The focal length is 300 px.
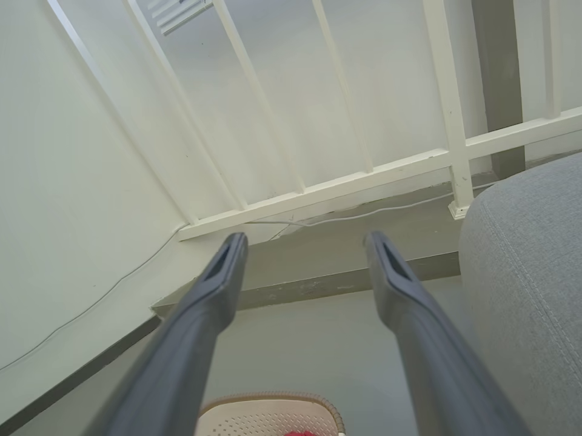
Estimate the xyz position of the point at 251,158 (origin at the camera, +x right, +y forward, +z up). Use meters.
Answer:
(-0.141, 1.067, 0.212)

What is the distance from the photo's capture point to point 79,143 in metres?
0.800

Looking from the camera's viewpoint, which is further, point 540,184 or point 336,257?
point 336,257

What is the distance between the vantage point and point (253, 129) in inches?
39.61

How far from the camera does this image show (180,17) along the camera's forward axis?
80.6cm

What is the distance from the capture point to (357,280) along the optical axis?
2.465 feet

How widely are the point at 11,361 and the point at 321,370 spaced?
890 mm

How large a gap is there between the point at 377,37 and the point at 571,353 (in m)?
0.834

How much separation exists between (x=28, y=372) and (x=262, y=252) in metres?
0.781

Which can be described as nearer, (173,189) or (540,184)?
(540,184)

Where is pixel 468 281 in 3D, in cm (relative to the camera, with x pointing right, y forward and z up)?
(24.6, 40.0, -8.8)

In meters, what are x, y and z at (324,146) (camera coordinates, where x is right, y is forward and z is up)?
(0.114, 0.984, 0.237)

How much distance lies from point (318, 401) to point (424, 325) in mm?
438

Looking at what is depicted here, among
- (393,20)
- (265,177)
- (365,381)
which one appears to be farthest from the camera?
(265,177)

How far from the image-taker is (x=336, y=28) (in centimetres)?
79.9

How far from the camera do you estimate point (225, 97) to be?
3.166 ft

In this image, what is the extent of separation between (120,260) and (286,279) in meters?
0.524

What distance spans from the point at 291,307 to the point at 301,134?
55.4cm

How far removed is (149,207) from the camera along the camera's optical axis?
3.028ft

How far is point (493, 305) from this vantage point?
307mm

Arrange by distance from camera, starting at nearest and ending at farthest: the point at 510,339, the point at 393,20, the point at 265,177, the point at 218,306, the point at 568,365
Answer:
the point at 218,306
the point at 568,365
the point at 510,339
the point at 393,20
the point at 265,177

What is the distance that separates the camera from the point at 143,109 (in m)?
0.857
